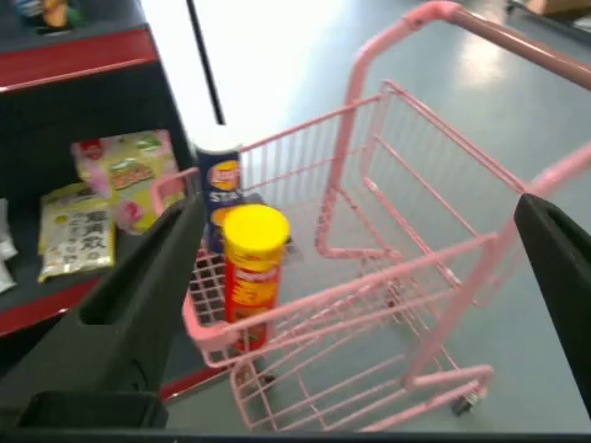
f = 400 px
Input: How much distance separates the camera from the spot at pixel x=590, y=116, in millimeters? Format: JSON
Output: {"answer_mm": 2055}
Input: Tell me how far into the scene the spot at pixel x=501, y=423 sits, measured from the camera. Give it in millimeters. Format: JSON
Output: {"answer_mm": 1072}
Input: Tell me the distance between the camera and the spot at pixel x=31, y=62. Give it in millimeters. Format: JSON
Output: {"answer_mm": 527}
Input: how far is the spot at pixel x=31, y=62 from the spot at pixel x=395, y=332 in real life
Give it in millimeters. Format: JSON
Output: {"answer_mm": 1074}
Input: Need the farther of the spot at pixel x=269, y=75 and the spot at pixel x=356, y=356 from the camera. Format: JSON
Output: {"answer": "spot at pixel x=269, y=75"}
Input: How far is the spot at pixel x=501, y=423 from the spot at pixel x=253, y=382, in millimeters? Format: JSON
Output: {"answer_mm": 694}
